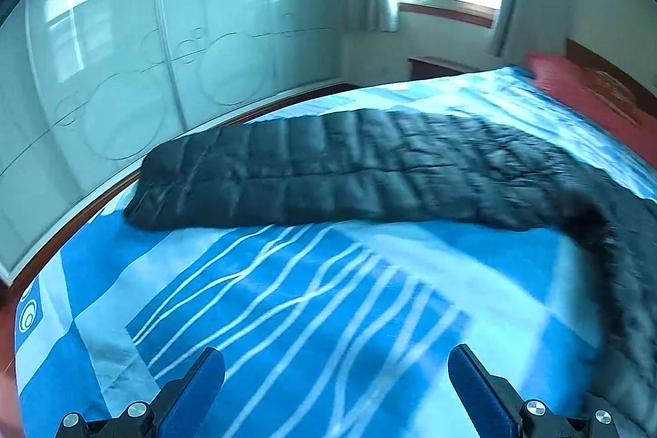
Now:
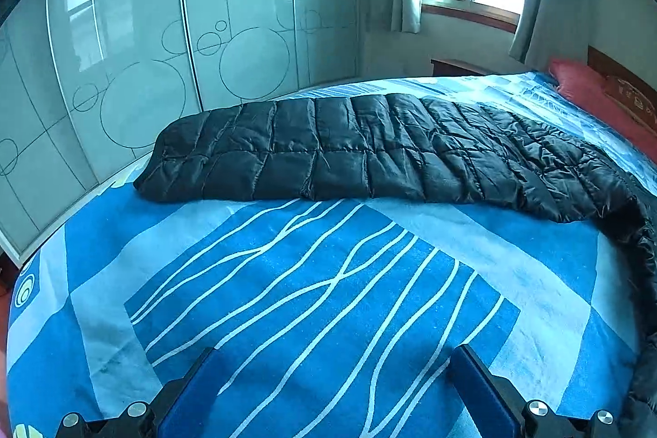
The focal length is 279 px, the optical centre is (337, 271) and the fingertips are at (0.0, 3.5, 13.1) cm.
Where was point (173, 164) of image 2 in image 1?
[158, 191]
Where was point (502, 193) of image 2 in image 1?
[459, 209]
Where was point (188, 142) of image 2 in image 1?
[171, 170]
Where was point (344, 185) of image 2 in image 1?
[313, 210]
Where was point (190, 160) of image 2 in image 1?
[174, 188]
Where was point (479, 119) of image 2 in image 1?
[445, 130]
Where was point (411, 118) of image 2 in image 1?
[377, 136]
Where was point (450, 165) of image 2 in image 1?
[412, 184]
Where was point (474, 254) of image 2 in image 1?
[430, 268]
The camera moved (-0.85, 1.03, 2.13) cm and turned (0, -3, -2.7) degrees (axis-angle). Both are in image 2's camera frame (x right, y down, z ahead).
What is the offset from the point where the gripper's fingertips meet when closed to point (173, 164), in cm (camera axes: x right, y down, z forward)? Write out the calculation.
Match in image 1: (158, 191)
Lens distortion: too large to triangulate
Depth ≈ 18.3 cm
Right of the camera ≈ -13.2 cm
Down from the camera ≈ -8.6 cm
Offset = (right, down, depth) - fingertips = (-13.2, -8.6, 18.3) - (0.0, 3.5, 13.1) = (-13.2, -12.1, 5.2) cm
Between the fingers? no
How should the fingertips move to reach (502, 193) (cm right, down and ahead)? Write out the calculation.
Match in image 1: (459, 209)
Lens distortion: too large to triangulate
Depth ≈ 15.8 cm
Right of the camera ≈ 11.1 cm
Down from the camera ≈ -5.2 cm
Offset = (right, down, depth) - fingertips = (11.1, -5.2, 15.8) - (0.0, 3.5, 13.1) = (11.1, -8.7, 2.7) cm
Between the fingers? no
